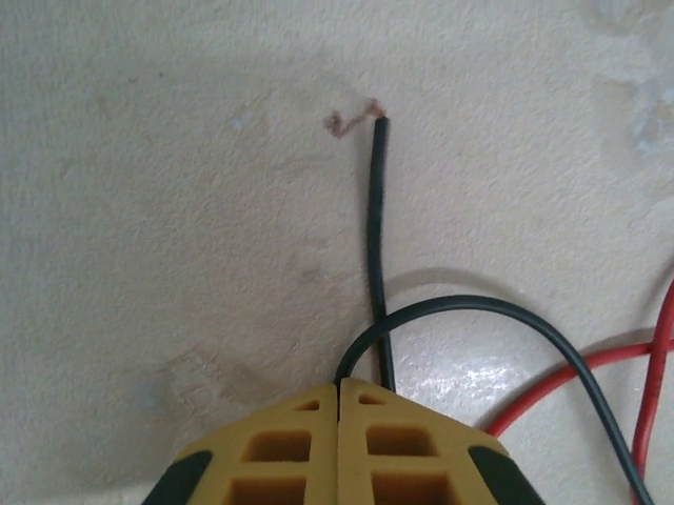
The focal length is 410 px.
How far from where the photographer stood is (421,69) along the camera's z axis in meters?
0.087

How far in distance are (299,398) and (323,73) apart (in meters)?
0.066

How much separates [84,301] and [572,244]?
111mm

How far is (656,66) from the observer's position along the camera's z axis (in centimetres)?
9.5

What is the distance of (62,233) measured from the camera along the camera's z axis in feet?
0.266

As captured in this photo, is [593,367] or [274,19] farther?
[593,367]

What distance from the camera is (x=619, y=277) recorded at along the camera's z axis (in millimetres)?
103

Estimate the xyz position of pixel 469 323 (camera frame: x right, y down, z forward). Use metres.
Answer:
(0.033, 0.018, 0.098)

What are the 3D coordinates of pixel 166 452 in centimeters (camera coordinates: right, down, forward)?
(-3.8, 4.6, 9.2)

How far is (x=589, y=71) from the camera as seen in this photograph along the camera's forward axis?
0.092 metres

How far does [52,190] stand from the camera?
0.080 meters

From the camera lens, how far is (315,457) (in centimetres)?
6.2

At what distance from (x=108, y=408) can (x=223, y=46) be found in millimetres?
80

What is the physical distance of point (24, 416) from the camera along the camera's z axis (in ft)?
0.282

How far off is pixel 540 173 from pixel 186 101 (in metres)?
0.079

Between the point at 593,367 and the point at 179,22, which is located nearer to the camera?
the point at 179,22
